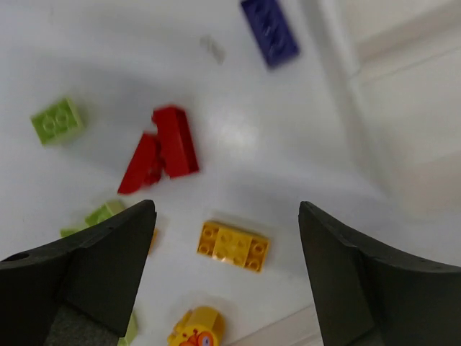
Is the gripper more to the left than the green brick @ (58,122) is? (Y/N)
N
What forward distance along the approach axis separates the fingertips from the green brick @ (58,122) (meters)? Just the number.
0.130
